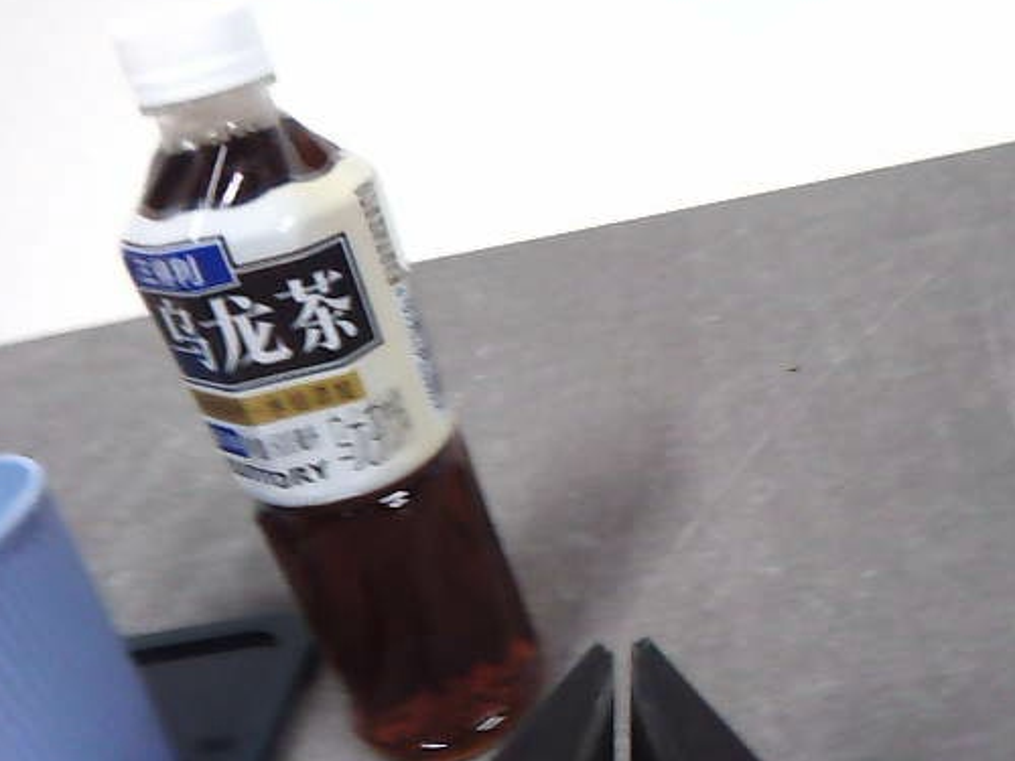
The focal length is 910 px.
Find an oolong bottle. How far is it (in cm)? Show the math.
Location: (340, 404)
Edge pixels: (212, 436), (420, 331)
Span in the image = √((420 − 212)² + (436 − 331)²) = 233 px
Physical span ≈ 5.9 cm
Distance from the camera = focal length × physical span ÷ span in the image = 910 × 5.9 ÷ 233 = 23.0 cm
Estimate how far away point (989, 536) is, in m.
0.315
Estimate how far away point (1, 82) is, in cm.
61.5
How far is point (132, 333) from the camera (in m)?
0.689
